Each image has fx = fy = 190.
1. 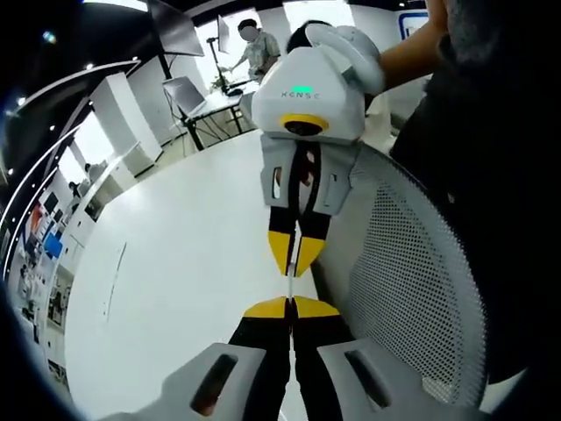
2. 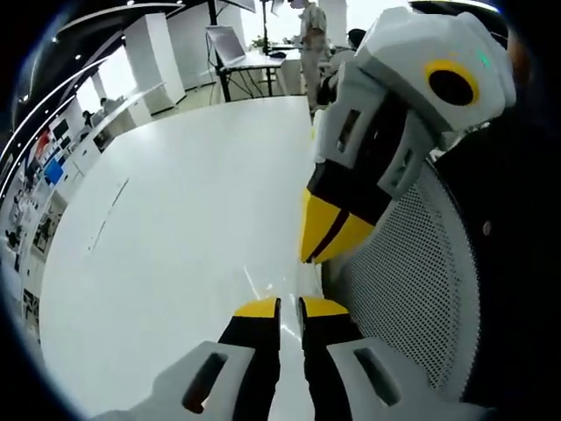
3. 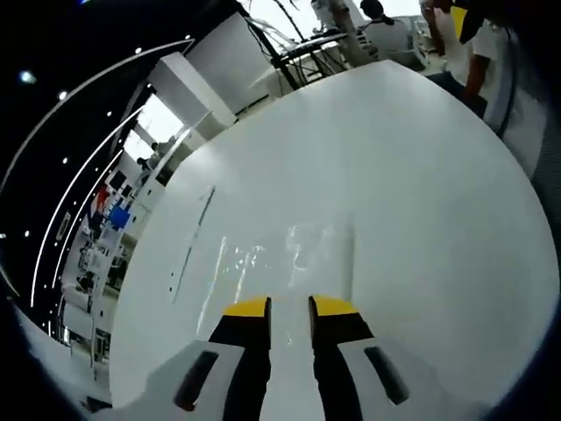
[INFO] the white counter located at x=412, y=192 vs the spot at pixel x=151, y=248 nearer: The white counter located at x=412, y=192.
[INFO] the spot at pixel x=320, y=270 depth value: 18.0 cm.
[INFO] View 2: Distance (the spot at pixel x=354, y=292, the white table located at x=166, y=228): 35.3 cm.
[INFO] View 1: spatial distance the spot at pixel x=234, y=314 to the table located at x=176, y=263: 19.2 cm.
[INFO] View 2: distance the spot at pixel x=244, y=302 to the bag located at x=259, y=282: 3.7 cm.
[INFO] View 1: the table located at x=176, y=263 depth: 34.8 cm.
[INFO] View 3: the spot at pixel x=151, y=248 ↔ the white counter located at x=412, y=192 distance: 69.1 cm.
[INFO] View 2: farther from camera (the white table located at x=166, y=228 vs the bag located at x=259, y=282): The white table.
